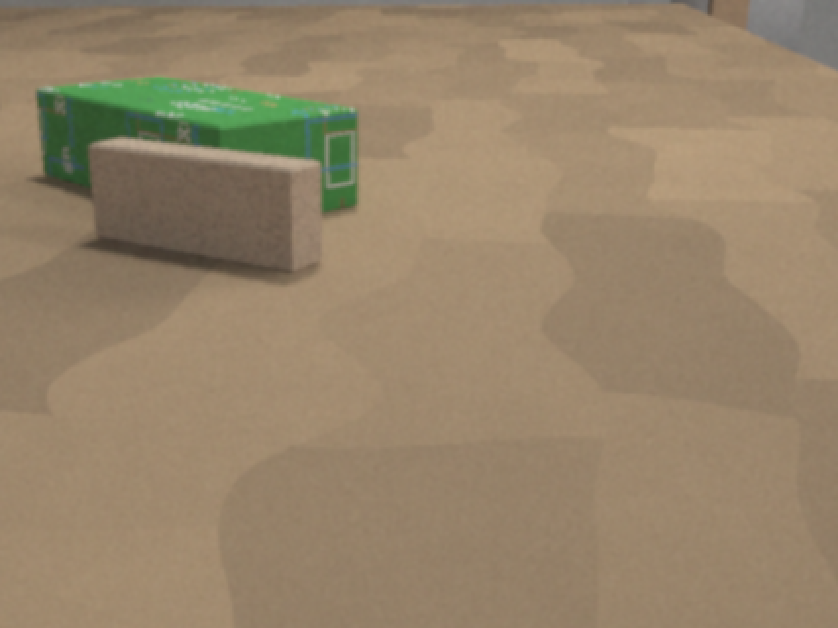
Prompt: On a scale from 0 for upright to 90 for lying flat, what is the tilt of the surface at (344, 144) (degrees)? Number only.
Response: 0

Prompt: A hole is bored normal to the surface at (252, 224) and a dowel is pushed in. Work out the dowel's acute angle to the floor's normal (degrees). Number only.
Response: 90

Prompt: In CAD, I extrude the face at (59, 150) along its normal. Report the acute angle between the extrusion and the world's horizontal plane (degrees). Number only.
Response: 0

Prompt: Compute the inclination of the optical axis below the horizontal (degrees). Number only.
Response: 18

